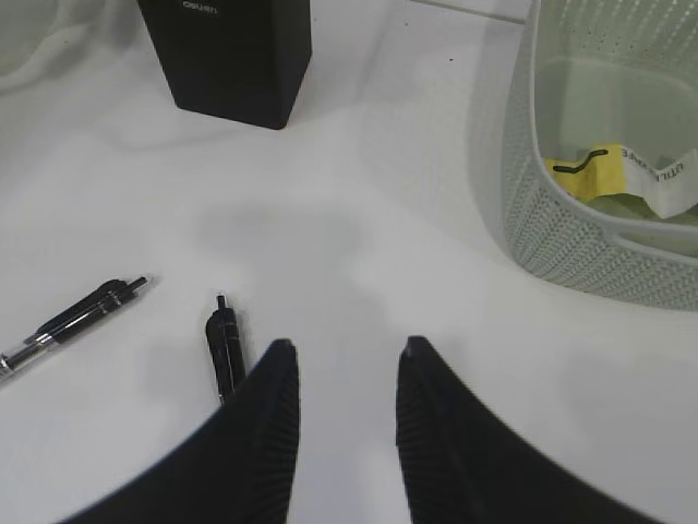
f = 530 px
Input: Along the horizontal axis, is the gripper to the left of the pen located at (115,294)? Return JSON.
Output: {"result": false}
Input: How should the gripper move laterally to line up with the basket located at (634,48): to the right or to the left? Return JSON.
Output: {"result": "right"}
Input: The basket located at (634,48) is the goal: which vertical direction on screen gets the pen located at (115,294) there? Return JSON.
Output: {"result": "up"}
